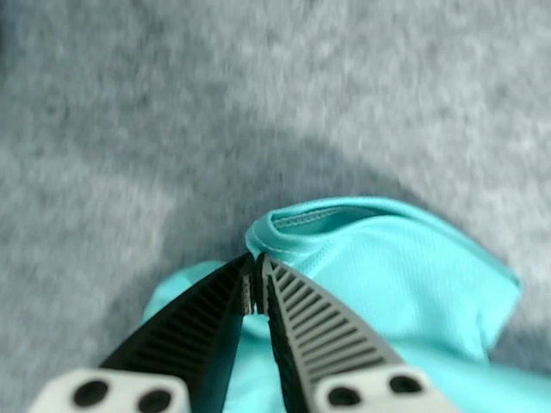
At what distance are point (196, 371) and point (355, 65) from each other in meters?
0.10

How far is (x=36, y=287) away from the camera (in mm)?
155

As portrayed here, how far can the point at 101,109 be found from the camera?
12.5 centimetres

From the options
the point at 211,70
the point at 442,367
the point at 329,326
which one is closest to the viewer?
the point at 329,326

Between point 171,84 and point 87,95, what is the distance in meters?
0.03

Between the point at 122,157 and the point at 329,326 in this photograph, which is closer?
the point at 329,326

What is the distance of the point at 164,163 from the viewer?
0.13 m

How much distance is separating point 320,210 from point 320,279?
0.03m

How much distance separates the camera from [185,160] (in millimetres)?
131

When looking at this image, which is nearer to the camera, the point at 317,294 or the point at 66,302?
the point at 317,294

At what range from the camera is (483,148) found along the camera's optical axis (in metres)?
0.13

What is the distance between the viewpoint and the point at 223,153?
130 millimetres

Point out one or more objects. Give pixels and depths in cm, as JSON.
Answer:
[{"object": "teal shirt", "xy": [379, 274], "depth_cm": 14.0}]

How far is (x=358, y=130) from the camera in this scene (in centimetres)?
12.6

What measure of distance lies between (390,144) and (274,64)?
46 mm

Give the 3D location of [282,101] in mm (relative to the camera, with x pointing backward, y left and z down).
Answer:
(-123, -2, -34)

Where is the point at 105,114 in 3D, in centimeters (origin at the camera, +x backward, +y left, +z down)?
(-12.5, 5.4, -3.0)

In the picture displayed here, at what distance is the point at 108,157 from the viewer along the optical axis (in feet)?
0.43
